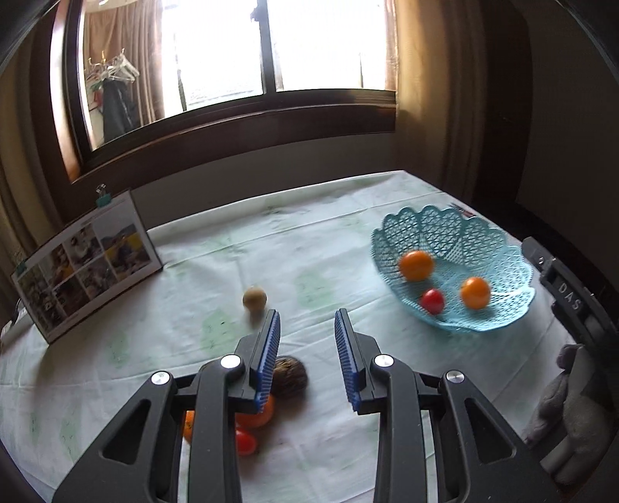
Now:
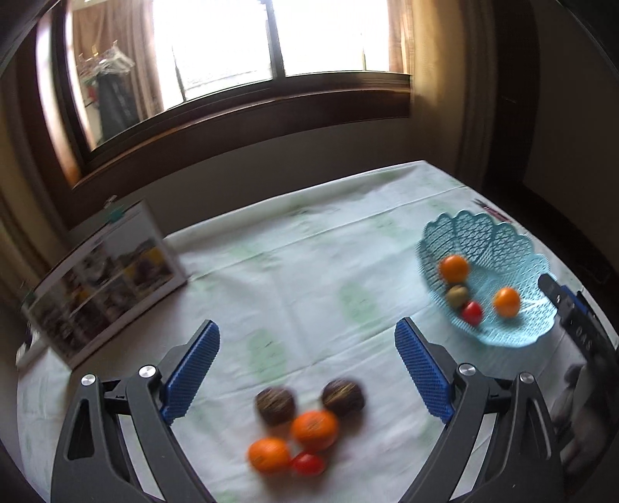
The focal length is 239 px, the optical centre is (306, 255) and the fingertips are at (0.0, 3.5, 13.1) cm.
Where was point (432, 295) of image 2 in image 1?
[390, 285]
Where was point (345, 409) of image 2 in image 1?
[283, 389]
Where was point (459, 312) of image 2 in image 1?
[418, 302]
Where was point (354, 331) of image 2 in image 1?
[306, 314]
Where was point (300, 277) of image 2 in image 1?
[263, 265]
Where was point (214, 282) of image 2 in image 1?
[185, 269]
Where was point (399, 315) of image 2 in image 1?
[354, 303]
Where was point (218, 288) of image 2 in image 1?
[187, 274]
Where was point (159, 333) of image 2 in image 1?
[130, 312]
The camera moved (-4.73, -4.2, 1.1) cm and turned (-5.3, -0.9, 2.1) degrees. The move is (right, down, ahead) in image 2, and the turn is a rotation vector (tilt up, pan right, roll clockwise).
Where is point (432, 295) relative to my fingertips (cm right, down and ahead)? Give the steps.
Same point in image 1: (390, 285)
Lens distortion: too large to triangulate
Estimated depth ≈ 20.9 cm
Right of the camera ≈ 12.4 cm
Down from the camera ≈ 3.9 cm
Offset = (right, down, depth) − fingertips = (12.4, 3.9, 20.9) − (0.0, 3.5, 13.1) = (12.4, 0.4, 7.8) cm
Between the fingers? no
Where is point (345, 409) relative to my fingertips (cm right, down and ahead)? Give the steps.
Same point in image 1: (283, 389)
Lens distortion: too large to triangulate
Estimated depth ≈ 17.6 cm
Right of the camera ≈ 3.4 cm
Down from the camera ≈ 13.6 cm
Offset = (right, down, depth) − fingertips = (3.4, 13.6, 17.6) − (0.0, 3.5, 13.1) = (3.4, 10.1, 4.5) cm
Between the fingers? no
